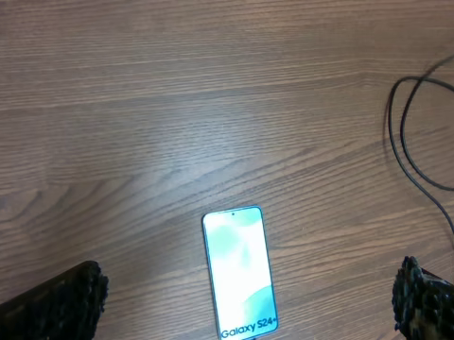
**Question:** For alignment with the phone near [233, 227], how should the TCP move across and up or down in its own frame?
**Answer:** 1.0 inches left, 6.2 inches down

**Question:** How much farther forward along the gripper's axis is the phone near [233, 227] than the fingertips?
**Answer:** roughly 9.4 inches

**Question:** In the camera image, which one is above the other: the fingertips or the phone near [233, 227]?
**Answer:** the phone near [233, 227]

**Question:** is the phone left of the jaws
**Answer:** yes

